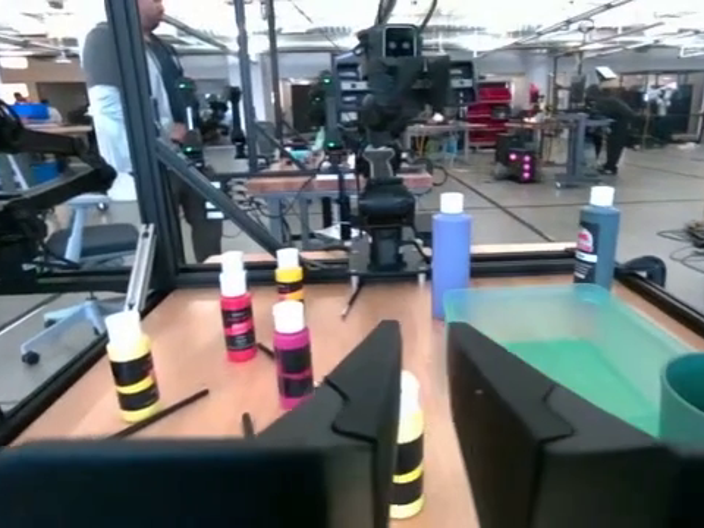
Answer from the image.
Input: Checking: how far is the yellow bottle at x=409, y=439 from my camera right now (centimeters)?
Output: It's roughly 30.4 cm from the lens.
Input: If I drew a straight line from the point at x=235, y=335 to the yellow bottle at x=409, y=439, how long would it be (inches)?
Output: Around 11.3 in.
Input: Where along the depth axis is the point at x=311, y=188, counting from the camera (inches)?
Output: About 77.9 in.
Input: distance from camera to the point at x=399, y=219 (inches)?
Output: Close to 29.4 in.
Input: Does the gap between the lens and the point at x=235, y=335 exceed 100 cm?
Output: no
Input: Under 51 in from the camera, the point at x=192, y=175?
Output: yes
